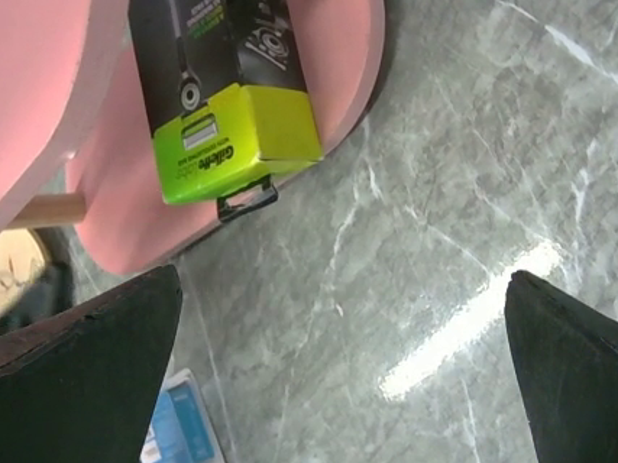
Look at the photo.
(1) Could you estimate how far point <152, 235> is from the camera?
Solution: ~0.50 meters
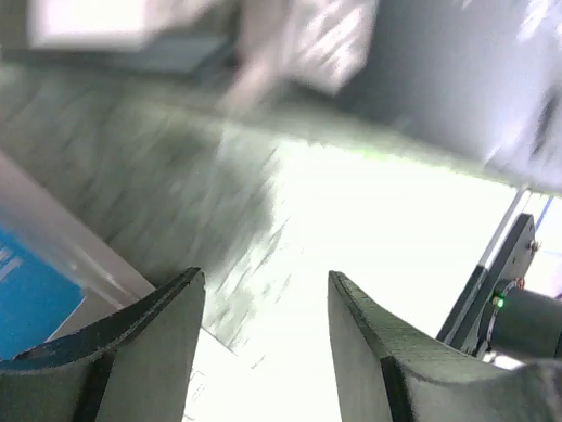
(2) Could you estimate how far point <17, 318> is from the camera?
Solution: ~0.11 meters
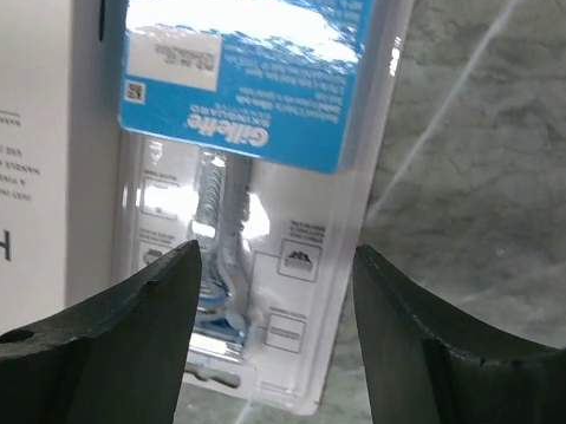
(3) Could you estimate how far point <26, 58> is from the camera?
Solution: ~0.15 meters
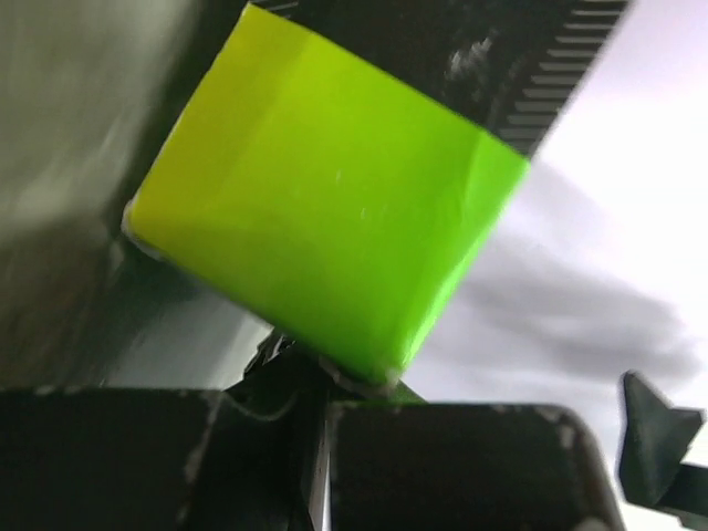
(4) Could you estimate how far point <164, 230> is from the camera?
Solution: ~0.08 meters
